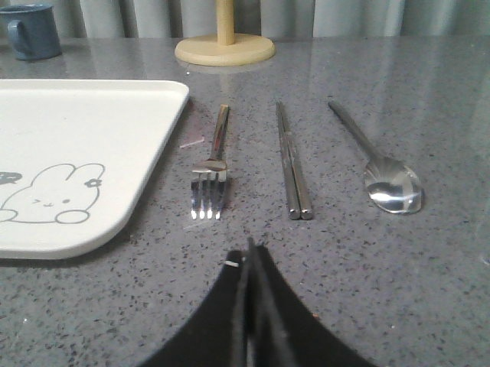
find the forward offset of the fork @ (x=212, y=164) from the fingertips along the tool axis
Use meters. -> 0.140
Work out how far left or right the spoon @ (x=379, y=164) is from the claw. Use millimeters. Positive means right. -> 92
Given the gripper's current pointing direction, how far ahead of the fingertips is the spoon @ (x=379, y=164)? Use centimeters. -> 15.5
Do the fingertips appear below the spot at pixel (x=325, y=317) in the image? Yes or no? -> no
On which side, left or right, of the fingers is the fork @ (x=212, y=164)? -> left
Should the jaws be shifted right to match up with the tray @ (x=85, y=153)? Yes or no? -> no
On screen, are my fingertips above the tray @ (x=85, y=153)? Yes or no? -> no
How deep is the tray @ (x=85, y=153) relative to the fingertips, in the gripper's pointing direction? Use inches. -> 7.5
